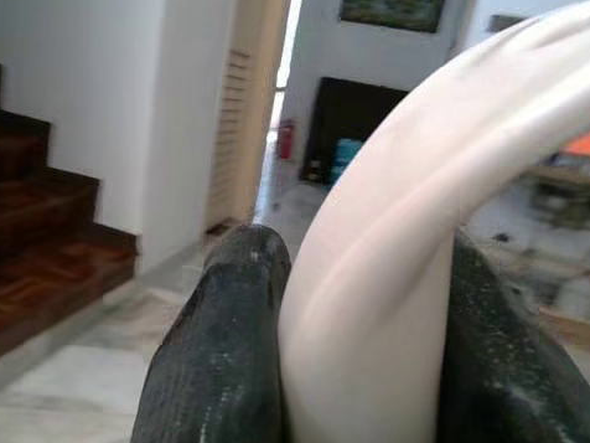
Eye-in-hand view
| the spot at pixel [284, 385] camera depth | 61mm |
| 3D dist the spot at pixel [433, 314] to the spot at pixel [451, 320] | 7mm |
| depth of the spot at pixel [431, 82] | 69mm |
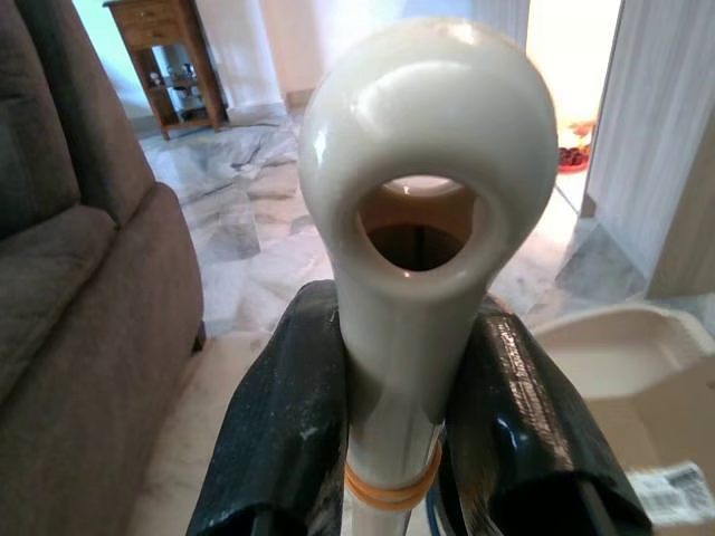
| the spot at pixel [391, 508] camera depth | 100mm |
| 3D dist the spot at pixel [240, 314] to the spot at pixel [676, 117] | 1083mm |
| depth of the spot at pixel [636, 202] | 1060mm |
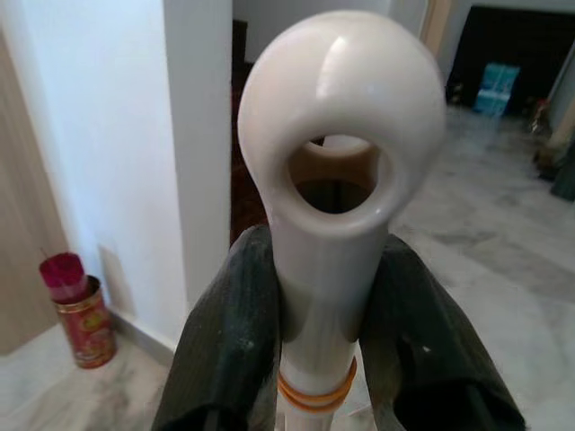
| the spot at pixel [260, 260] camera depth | 69mm |
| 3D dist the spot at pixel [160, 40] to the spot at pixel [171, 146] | 150mm |
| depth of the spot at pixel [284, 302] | 74mm |
